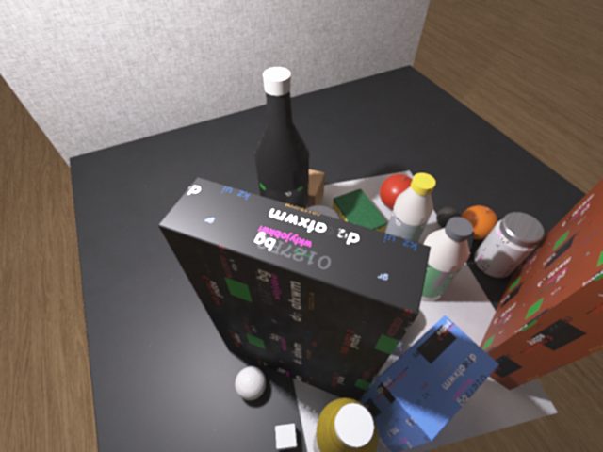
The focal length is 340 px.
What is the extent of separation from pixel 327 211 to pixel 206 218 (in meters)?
0.26

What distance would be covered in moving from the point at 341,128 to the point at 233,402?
61.7 cm

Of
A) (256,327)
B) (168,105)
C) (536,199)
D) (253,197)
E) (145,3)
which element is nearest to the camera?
(253,197)

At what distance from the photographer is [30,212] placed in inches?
61.06

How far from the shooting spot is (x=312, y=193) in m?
0.59

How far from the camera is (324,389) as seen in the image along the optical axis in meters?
0.44

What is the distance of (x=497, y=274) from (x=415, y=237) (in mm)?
152

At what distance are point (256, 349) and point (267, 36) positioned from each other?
0.66 meters

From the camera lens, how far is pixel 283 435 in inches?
15.86

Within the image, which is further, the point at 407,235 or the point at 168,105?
the point at 168,105

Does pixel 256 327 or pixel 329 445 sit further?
pixel 256 327

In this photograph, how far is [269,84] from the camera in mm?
370

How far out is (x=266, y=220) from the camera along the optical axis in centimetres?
24.9

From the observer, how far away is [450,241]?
430 mm

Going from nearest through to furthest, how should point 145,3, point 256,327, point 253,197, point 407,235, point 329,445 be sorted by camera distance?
1. point 253,197
2. point 329,445
3. point 256,327
4. point 407,235
5. point 145,3

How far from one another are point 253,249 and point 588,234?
1.123 feet

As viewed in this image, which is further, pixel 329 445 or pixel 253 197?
pixel 329 445

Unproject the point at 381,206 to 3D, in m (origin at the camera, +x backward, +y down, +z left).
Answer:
(-0.651, -0.037, -0.154)

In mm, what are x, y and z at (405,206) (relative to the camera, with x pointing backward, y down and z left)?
(-488, -28, -151)

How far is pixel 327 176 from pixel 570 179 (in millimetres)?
1613

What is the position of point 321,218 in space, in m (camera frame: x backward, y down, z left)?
(-0.250, -0.005, -0.015)

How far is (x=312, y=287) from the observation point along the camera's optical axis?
23.1 centimetres

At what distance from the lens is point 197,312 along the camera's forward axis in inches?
20.56
